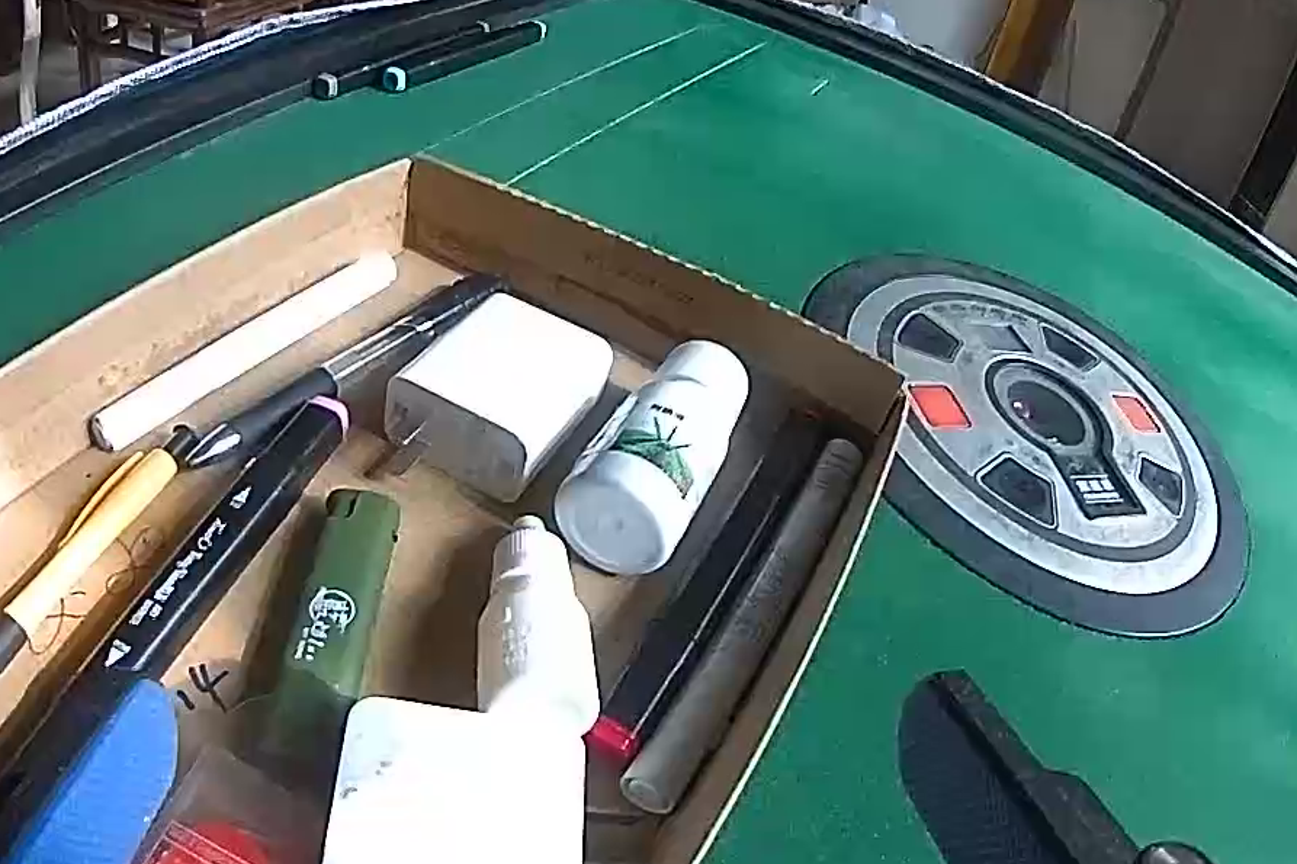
Q: If a gradient fades the image to black at its bottom edge, which of the small dropper bottle @ x=538, y=625 or the white square adapter would be dimmed more?
Options: the white square adapter | the small dropper bottle
A: the white square adapter
Q: Pushing the green lighter from its right side in the image, would it travel toward the middle or the edge of the photo?
Options: the middle | the edge
A: the edge
Q: Would the white charger need a longer hook than the white square adapter to pull it in to the camera?
Options: no | yes
A: yes
Q: To close the gap between the green lighter and the small dropper bottle @ x=538, y=625 by moving only the green lighter, which way should the arm slide it in the image, left or right?
Options: left | right
A: right
